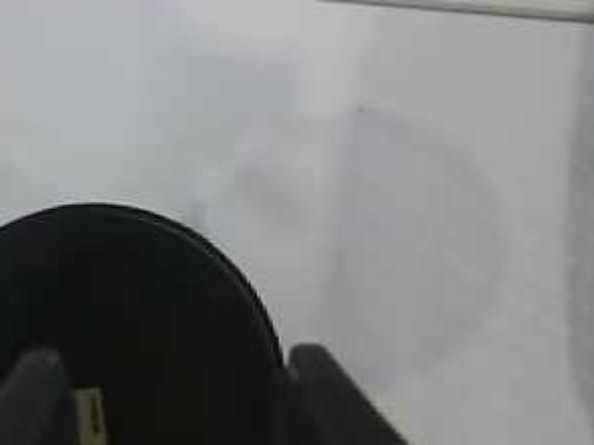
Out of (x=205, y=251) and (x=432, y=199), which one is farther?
(x=432, y=199)

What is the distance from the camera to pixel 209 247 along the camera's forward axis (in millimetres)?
212

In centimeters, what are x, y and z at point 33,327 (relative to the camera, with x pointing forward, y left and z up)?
(28.4, 7.7, -3.1)

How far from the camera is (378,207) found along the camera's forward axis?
1.057ft

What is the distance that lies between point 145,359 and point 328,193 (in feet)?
0.261

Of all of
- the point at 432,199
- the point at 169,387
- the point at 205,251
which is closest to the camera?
the point at 205,251

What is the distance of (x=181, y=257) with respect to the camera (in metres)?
0.224

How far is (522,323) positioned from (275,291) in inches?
2.99

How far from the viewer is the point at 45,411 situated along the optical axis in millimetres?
98

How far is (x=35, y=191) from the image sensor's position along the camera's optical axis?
31.5cm

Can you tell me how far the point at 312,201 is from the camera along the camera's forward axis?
321 mm

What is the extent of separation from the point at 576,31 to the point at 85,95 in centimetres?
16.4

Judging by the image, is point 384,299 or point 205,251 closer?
point 205,251

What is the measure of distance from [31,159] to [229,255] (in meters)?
0.073

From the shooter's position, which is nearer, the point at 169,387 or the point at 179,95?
the point at 169,387

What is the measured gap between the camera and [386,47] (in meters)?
0.334

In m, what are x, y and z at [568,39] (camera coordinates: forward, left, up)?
(0.338, -0.089, 0.061)

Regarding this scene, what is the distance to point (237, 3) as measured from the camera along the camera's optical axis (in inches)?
13.12

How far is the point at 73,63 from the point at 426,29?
0.119 m

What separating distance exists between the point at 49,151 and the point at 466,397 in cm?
15.3

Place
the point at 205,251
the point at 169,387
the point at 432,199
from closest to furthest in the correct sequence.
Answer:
the point at 205,251 < the point at 169,387 < the point at 432,199

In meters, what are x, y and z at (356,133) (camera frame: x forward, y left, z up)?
(0.327, -0.019, 0.029)

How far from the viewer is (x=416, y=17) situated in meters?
0.336
